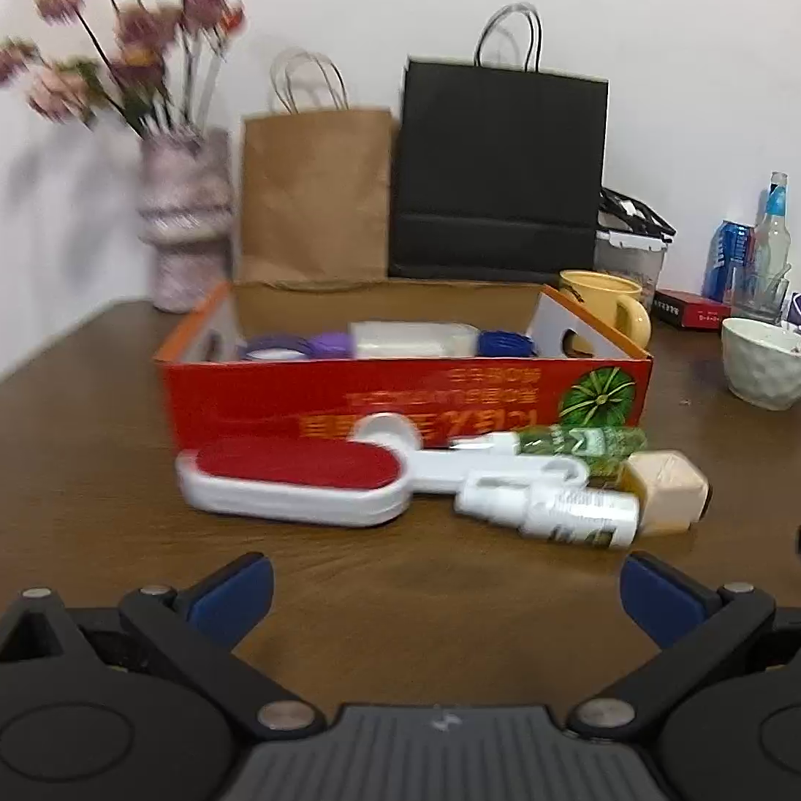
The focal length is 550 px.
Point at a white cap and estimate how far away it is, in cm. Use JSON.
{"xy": [506, 443], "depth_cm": 34.1}
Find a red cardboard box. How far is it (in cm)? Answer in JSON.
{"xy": [217, 394], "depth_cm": 31.6}
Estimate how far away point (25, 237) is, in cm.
67.1
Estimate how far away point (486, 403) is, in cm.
35.6
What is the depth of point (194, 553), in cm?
26.0
